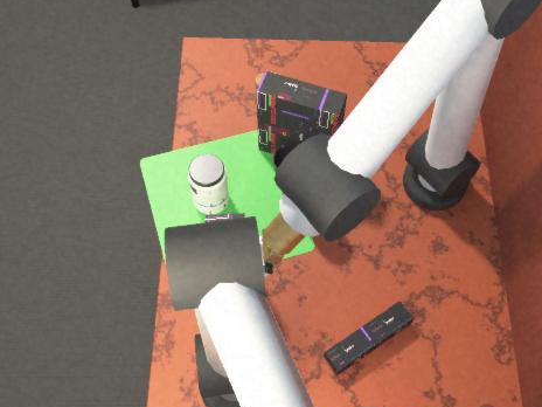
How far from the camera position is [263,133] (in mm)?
1597

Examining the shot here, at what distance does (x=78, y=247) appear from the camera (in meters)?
2.341

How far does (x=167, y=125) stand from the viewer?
255.7 centimetres

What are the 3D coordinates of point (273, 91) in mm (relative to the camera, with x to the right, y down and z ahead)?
(6, -226, 1467)

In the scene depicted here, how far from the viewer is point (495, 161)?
157.9 cm

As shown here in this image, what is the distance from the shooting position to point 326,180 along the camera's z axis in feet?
3.361

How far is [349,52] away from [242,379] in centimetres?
110.5

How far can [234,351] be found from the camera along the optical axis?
0.900 meters

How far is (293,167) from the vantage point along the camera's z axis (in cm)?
104.6

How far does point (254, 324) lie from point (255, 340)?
0.020 metres

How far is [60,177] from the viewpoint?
8.078 ft

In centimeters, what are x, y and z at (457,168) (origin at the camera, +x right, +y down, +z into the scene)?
(38.3, -7.1, 146.7)

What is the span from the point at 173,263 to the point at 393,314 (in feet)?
2.171

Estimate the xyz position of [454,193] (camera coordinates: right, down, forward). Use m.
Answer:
(0.401, -0.022, 1.559)

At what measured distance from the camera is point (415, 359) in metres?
1.433
